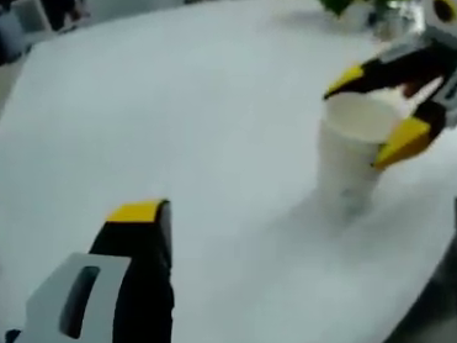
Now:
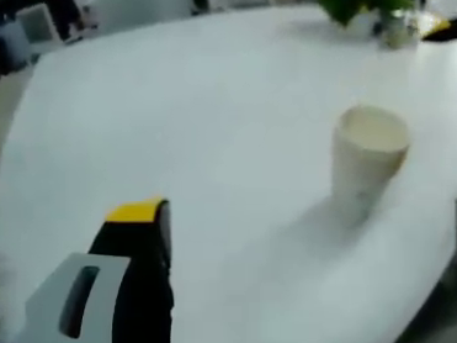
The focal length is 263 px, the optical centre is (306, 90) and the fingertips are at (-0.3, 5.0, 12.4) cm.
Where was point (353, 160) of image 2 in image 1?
[340, 154]
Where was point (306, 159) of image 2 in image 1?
[295, 151]
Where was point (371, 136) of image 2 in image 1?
[359, 128]
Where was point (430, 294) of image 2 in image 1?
[422, 292]
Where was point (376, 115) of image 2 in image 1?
[365, 107]
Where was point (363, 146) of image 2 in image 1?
[351, 139]
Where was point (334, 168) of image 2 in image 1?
[320, 164]
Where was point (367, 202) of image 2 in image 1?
[356, 198]
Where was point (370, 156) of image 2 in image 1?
[357, 149]
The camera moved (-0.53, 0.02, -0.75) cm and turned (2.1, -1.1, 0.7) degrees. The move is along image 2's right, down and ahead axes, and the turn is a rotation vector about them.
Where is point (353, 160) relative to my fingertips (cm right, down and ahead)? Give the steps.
In image 1: (340, 154)
Lens distortion: small
Corrected for the turn = (340, 154) rotated by (-2.1, 1.1, -0.7) degrees = (346, 164)
Parallax in x = 346 - 353 = -7 px, too small to triangulate
Depth by eye ≈ 21.8 cm
Right of the camera ≈ 4.0 cm
Down from the camera ≈ 6.0 cm
Offset = (right, down, depth) - fingertips = (4.0, 6.0, 21.8) - (-0.3, 5.0, 12.4) = (4.3, 1.0, 9.4) cm
Between the fingers? no
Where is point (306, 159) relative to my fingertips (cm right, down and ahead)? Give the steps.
In image 1: (295, 151)
Lens distortion: small
Corrected for the turn = (295, 151) rotated by (-2.1, 1.1, -0.7) degrees = (301, 161)
Parallax in x = 301 - 306 = -5 px, too small to triangulate
Depth by eye ≈ 35.5 cm
Right of the camera ≈ -0.1 cm
Down from the camera ≈ 9.6 cm
Offset = (right, down, depth) - fingertips = (-0.1, 9.6, 35.5) - (-0.3, 5.0, 12.4) = (0.2, 4.6, 23.1) cm
Between the fingers? no
